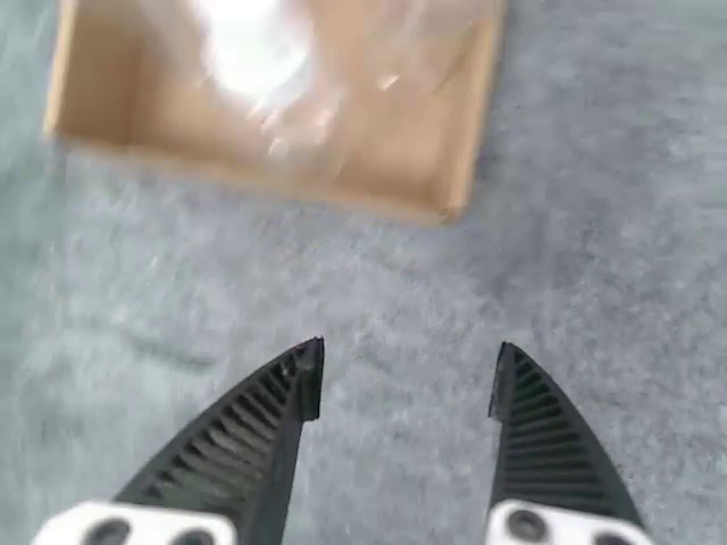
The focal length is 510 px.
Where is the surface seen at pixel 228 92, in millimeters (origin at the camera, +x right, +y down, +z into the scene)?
(-68, -85, 242)

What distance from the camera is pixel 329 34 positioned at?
24.1 cm

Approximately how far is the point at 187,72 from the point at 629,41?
0.21m

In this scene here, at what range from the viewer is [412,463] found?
23.7 cm

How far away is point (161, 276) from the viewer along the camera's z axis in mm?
235

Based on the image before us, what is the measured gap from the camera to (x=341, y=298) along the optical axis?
0.776 ft

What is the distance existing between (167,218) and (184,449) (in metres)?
0.17

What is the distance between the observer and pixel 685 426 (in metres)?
0.24

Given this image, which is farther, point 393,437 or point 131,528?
point 393,437

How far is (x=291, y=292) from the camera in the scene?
236 mm

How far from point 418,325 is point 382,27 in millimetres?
140

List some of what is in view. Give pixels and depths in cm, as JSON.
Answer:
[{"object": "box", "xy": [460, 170], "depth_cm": 18.7}]

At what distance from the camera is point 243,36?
0.24 meters

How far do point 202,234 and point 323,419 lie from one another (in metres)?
0.10

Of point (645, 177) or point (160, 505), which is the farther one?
point (645, 177)

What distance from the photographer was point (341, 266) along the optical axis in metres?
0.24

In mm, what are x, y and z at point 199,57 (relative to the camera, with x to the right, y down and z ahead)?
(-81, -102, 241)
